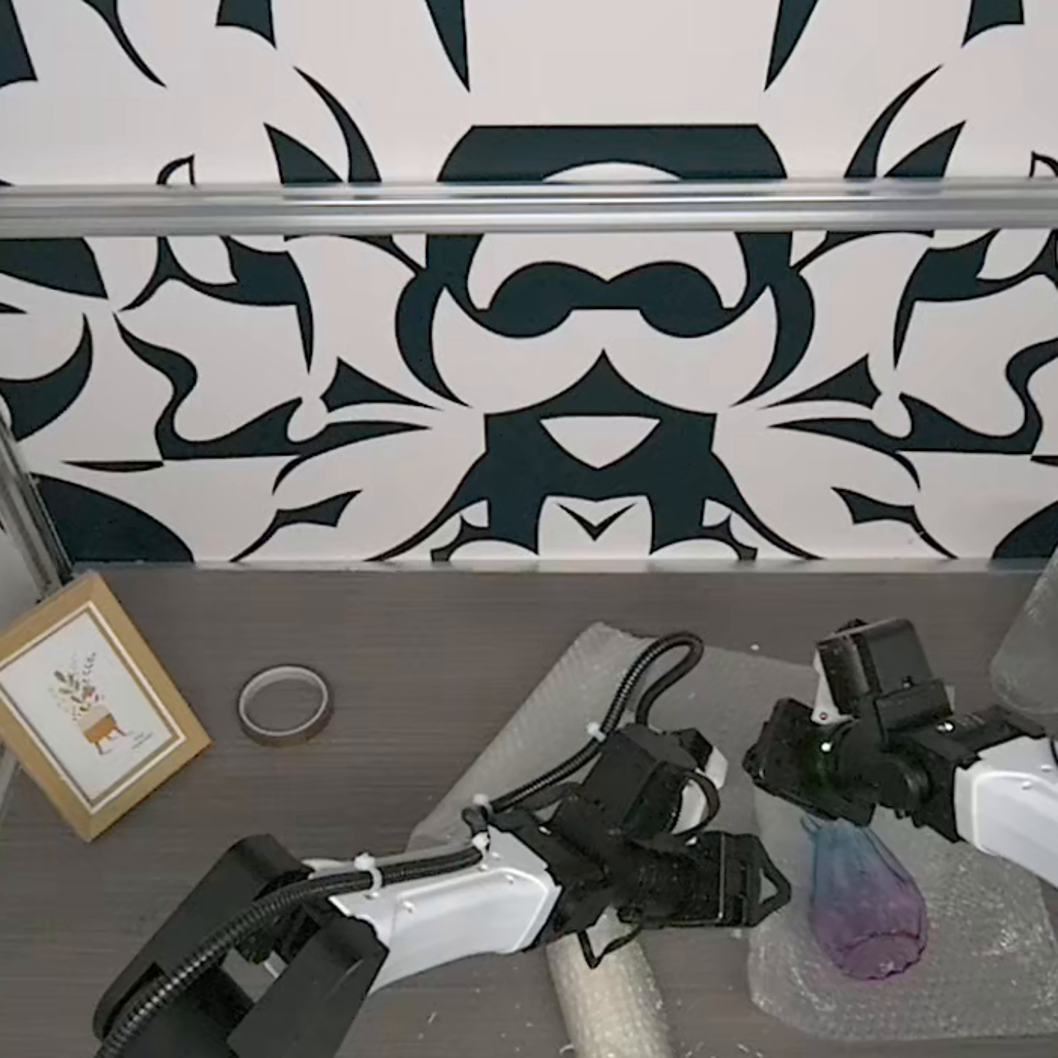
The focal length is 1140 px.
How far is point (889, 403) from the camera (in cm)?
112.4
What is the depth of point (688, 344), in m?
1.075
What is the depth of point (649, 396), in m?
1.115
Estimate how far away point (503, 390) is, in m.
1.100
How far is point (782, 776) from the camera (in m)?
0.833
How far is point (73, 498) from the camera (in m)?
1.190
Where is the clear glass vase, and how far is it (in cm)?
(1048, 648), 109.0 cm
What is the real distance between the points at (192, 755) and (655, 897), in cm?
48.5
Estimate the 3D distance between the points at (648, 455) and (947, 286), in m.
0.313
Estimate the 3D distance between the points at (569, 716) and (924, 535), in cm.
50.1
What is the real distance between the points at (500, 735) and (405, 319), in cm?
39.2
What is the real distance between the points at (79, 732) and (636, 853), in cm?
52.2
